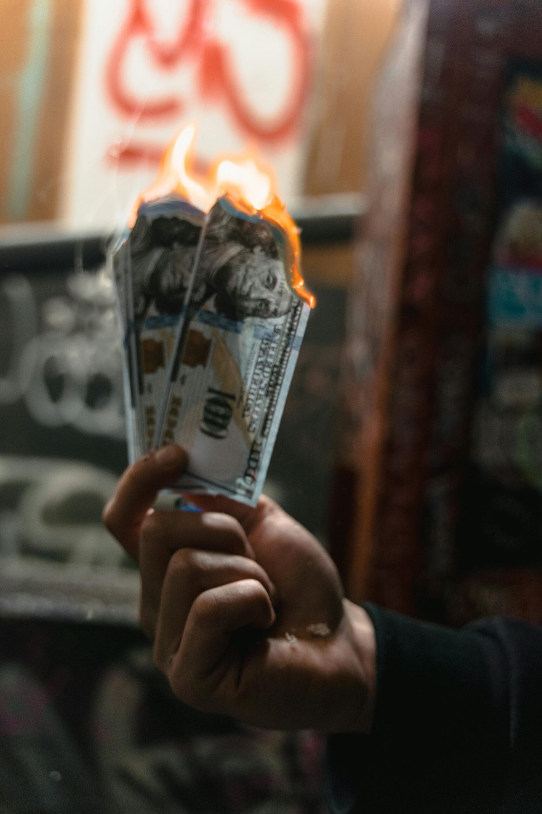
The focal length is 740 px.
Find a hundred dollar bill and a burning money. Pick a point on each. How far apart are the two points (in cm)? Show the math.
Hundred dollar bill: at (232, 355), depth ≈ 30.7 cm
Burning money: at (211, 321), depth ≈ 31.0 cm
Gap across the image ≈ 1.7 cm
Depth gap = 31.0 − 30.7 = 0.3 cm
Distance = √(gap across the image² + depth gap²) = √(1.7² + 0.3²) = 1.7 cm
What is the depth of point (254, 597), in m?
0.301
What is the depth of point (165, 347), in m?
0.319
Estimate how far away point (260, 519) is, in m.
0.356
